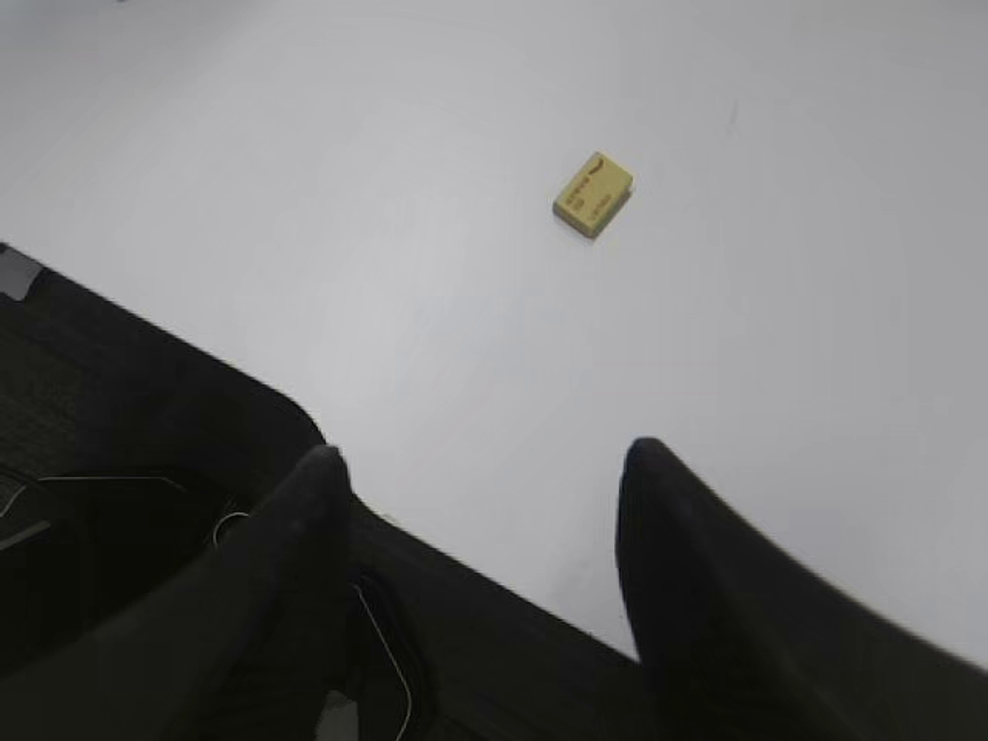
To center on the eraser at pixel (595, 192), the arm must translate right.
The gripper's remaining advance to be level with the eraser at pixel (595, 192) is 226 mm.
